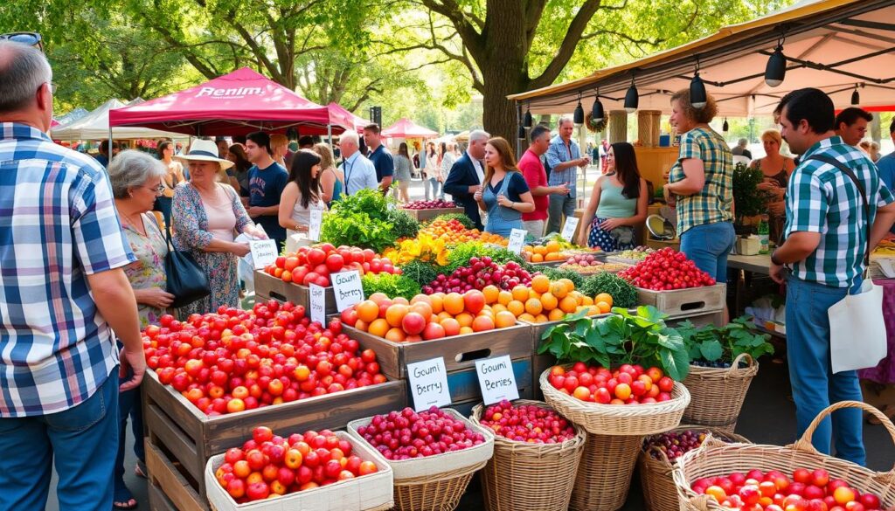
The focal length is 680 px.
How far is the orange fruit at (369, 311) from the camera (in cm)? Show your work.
Edge pixels: (356, 310), (380, 310)
Real size ≈ 12.0 cm
Size in the image = 380 - 356 = 24 px
Distance = focal length * real size / size in the image = 680 * 12.0 / 24 = 340.0 cm
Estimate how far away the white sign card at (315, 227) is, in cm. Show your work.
Edge pixels: (317, 207), (313, 241)
Real size ≈ 27.9 cm
Size in the image = sqrt((317 - 313)^2 + (241 - 207)^2) = 34 px
Distance = focal length * real size / size in the image = 680 * 27.9 / 34 = 558.0 cm
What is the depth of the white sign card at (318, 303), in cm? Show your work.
Edge pixels: (316, 284), (317, 323)
Real size ≈ 20.2 cm
Size in the image = sqrt((317 - 316)^2 + (323 - 284)^2) = 39 px
Distance = focal length * real size / size in the image = 680 * 20.2 / 39 = 352.2 cm
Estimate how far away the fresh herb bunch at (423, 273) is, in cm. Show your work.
Edge pixels: (402, 272), (441, 272)
Real size ≈ 23.0 cm
Size in the image = 441 - 402 = 39 px
Distance = focal length * real size / size in the image = 680 * 23.0 / 39 = 401.0 cm
